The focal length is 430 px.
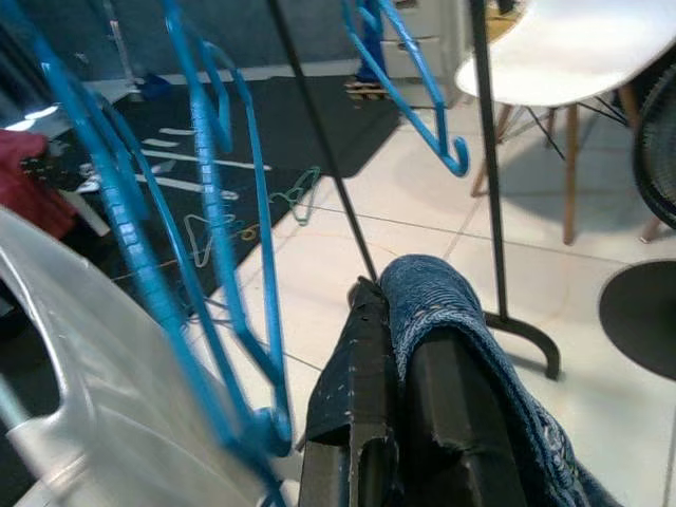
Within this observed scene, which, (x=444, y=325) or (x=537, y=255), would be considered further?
(x=537, y=255)

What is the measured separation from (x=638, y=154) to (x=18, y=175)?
1514mm

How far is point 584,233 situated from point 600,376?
384 mm

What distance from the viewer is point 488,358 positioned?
0.066 metres

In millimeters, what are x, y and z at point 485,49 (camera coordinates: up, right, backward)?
(265, 191, -560)

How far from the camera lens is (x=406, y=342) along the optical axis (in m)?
0.070

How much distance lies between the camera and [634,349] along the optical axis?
82.5cm

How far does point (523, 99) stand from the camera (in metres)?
0.903

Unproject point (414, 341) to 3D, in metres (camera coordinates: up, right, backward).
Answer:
(-0.014, 0.012, -0.068)

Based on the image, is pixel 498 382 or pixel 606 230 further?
pixel 606 230

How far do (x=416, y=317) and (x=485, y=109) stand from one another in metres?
0.607

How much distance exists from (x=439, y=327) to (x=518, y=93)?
995 millimetres

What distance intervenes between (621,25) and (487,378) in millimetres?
1193

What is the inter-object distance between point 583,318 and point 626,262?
0.191 meters

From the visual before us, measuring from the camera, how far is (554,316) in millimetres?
919

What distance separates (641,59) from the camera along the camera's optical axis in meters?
0.823

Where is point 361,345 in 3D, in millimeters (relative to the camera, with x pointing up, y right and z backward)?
(-15, 3, -69)

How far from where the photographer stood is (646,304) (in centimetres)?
86.5

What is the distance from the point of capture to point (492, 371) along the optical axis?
0.214ft

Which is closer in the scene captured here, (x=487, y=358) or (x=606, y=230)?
(x=487, y=358)

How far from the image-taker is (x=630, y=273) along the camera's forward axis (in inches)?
36.27
